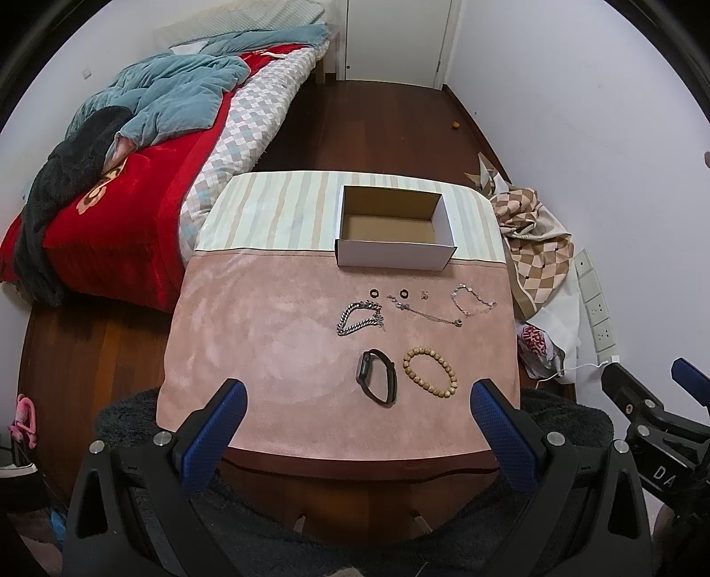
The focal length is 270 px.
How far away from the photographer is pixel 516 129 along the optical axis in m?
1.000

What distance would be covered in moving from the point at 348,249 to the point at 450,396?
265mm

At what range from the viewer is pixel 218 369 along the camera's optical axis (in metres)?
0.356

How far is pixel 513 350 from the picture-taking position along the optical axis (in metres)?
0.393

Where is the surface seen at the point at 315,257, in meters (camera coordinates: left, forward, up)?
(0.070, 0.446, 0.072)

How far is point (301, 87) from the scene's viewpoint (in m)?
1.693

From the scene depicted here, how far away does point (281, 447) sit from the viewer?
0.316 meters

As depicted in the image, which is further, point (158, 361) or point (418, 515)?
point (158, 361)

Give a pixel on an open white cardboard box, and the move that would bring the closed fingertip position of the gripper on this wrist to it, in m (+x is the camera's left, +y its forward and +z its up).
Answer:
(395, 255), offset (-0.060, 0.288, 0.105)

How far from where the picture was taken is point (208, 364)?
14.07 inches

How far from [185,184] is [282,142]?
1064 mm

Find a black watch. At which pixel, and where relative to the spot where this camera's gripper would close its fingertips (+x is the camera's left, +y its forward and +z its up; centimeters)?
(376,375), offset (-2.7, 23.8, -6.9)

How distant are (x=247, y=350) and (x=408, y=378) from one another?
236mm

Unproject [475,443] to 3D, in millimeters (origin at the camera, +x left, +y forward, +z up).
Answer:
(-171, 328, -206)

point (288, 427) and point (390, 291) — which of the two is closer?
point (288, 427)

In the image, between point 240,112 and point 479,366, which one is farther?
point 240,112

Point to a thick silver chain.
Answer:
(360, 318)

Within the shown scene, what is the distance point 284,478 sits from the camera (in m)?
0.660

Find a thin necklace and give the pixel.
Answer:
(429,317)

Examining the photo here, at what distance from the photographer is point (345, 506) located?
0.633 metres

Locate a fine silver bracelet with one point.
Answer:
(473, 300)

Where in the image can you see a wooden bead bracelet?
(429, 371)

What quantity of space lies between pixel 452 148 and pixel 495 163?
10.60 inches
